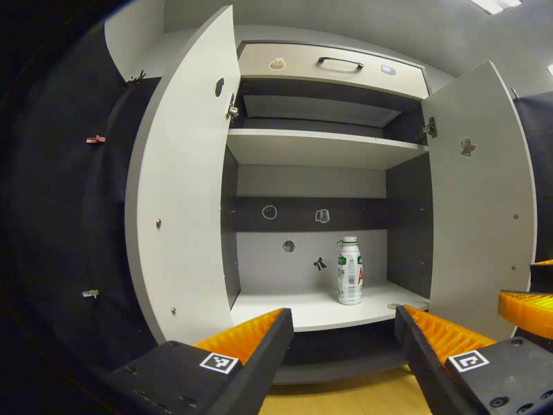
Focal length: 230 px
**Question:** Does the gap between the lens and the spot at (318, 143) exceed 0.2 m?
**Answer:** Yes.

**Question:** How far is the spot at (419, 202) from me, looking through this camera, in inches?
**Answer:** About 20.1 in from the camera.

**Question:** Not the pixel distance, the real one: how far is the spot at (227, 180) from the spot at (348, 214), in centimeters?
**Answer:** Around 40.3 cm.

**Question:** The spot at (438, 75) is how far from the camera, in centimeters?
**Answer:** The depth is 147.5 cm.

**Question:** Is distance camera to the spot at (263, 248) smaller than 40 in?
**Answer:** Yes.

